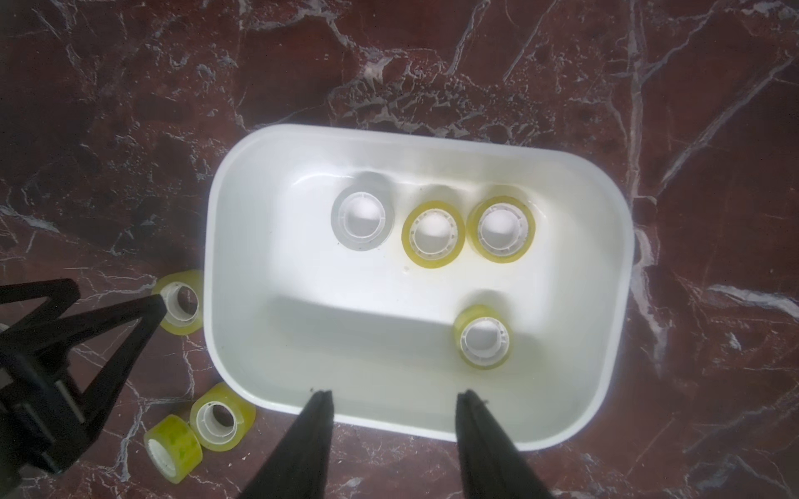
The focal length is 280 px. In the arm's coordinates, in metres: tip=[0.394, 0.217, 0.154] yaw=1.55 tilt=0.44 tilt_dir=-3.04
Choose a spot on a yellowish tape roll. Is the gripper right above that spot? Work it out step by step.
Yellowish tape roll: pixel (181, 323)
Where the gripper would land: (403, 306)
Error right in the picture ≈ -0.182 m
Error up in the picture ≈ -0.016 m
Picture right, in the arm's axes = (cos(yaw), sin(yaw)) = (cos(1.55), sin(1.55)) = (0.021, 1.000)
Picture up, in the arm's axes = (-sin(yaw), cos(yaw)) = (-1.000, 0.021)
Move = error right × picture right + error up × picture up = -0.182 × (0.021, 1.000) + (-0.016) × (-1.000, 0.021) = (0.012, -0.182) m
Target = tip + move = (0.394, 0.217) + (0.012, -0.182) = (0.406, 0.035) m
Distance to move = √(0.012² + (-0.182)²) = 0.182 m
Lined up (within 0.02 m)? 0.182 ≥ 0.02, so no
